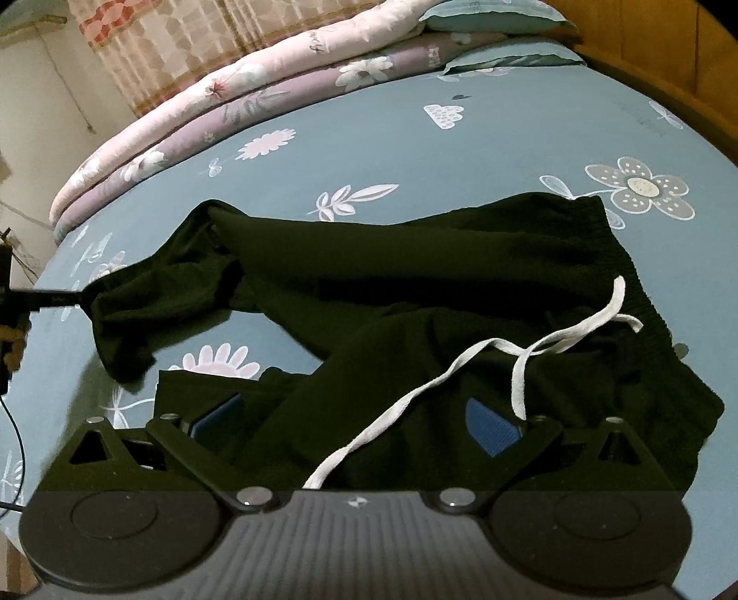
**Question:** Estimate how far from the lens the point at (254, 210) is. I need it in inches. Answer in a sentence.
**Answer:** The camera is separated from the point at (254, 210) by 19.6 in.

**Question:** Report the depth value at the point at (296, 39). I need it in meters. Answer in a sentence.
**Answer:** The z-distance from the camera to the point at (296, 39) is 0.708 m.

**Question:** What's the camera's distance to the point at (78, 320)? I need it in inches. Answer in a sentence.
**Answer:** Measured from the camera, the point at (78, 320) is 20.0 in away.

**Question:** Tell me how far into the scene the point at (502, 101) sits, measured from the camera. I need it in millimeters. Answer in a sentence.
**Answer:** The range from the camera to the point at (502, 101) is 526 mm.

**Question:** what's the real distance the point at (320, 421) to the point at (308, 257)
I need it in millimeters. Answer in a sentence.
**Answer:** The 3D distance between the point at (320, 421) and the point at (308, 257) comes to 145 mm.

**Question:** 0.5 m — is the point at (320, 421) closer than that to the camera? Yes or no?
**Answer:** Yes.

